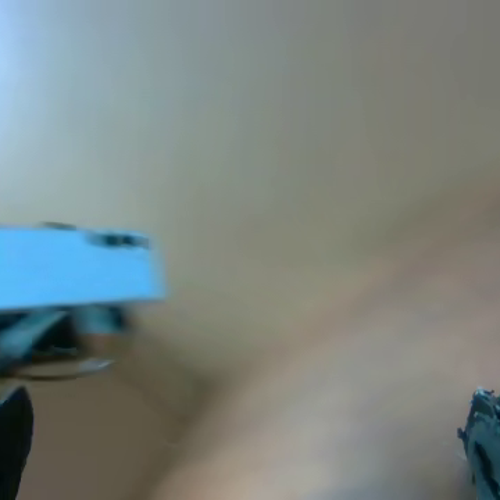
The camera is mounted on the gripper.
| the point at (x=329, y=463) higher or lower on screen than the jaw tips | lower |
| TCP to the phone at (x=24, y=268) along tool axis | 234 mm |
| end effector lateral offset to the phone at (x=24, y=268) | left: 174 mm |
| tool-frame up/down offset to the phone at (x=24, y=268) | down: 86 mm |
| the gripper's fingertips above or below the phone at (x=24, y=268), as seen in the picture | below |
